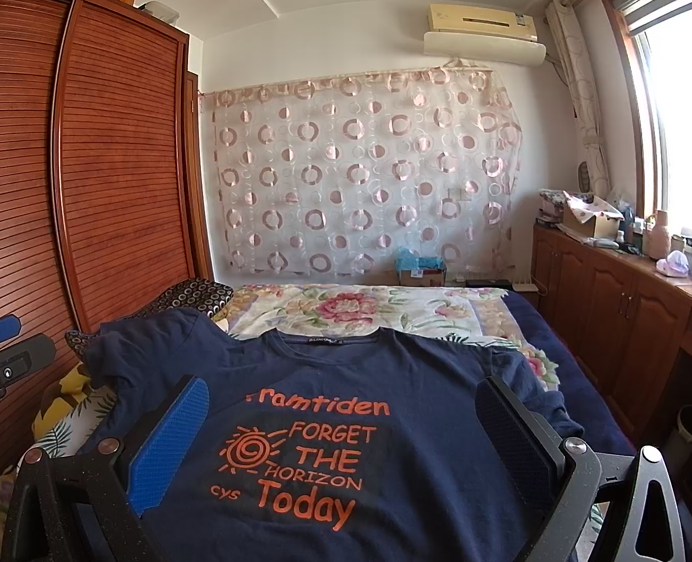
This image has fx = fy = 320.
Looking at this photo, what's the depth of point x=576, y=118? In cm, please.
166.9 centimetres
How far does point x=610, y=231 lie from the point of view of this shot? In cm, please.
131.4 centimetres
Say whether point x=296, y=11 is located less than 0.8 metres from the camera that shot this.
Nope
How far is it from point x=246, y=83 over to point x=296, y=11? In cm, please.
72.5 centimetres
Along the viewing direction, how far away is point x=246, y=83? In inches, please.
82.3 inches
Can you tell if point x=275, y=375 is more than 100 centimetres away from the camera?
Nope
